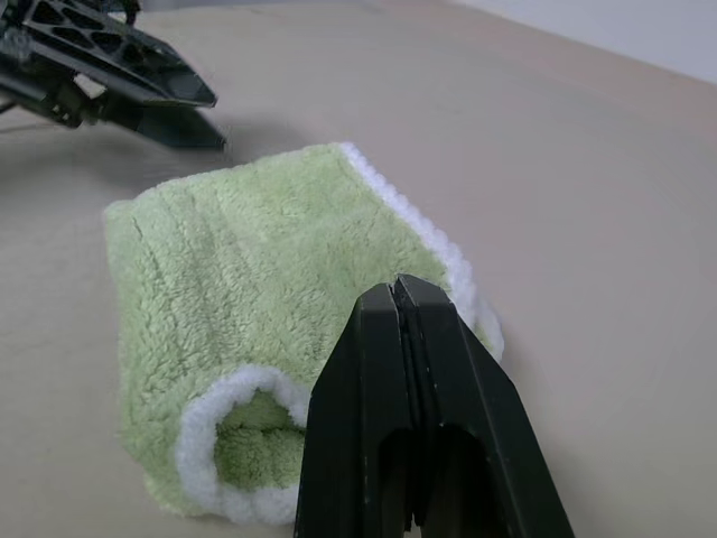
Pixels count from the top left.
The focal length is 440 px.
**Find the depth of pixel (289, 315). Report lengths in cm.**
12.0

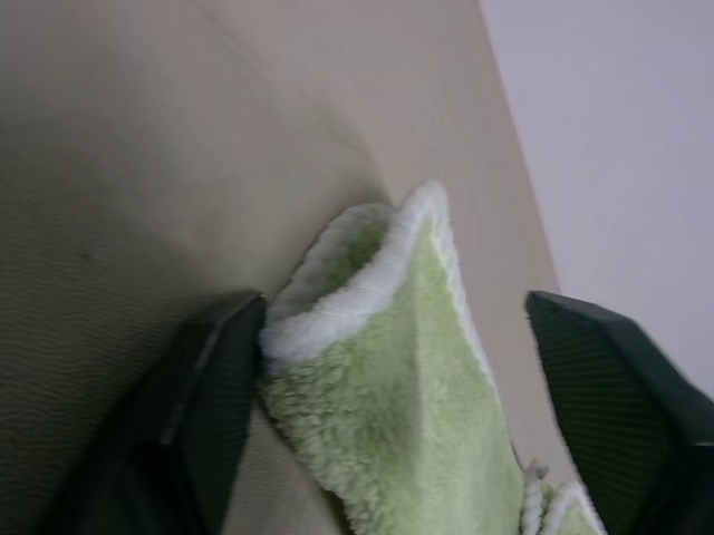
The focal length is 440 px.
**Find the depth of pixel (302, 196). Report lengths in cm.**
11.8

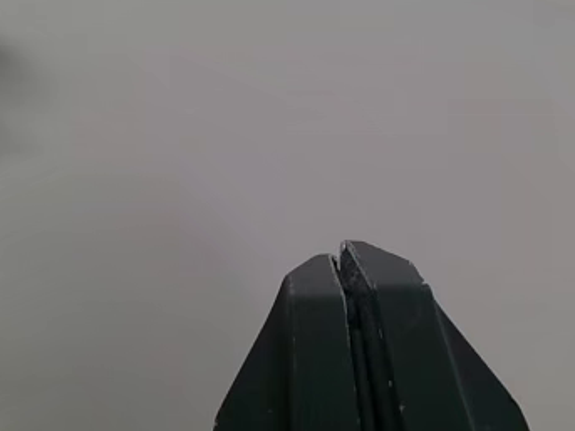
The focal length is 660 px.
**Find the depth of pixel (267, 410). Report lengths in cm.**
6.4

